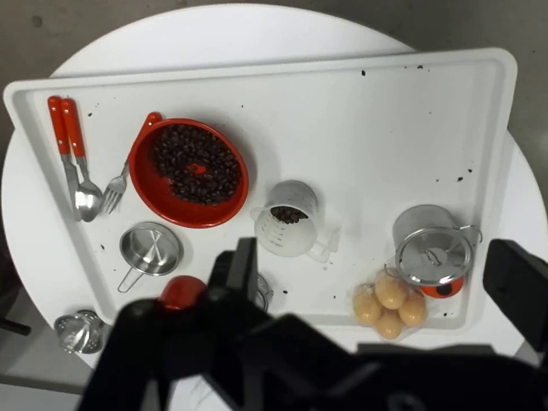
Which of the spot at (426, 96) or the spot at (19, 40) is the shorter distance from the camera?

The spot at (426, 96)

Say the depth of the spot at (148, 317). Use cm.

10.4 cm

How far off is the spot at (479, 109) from whoever took this picture, in cm?

51.2 cm

What distance separates the spot at (249, 228) from the camera, in cm?

65.5 cm

How distant is the spot at (19, 40) from the spot at (479, 109), in cm?

149.7 cm

Is the spot at (209, 164) more than 90 cm from where the picture was taken?

No

The spot at (233, 177): more than 20 cm from the lens or not?

Yes

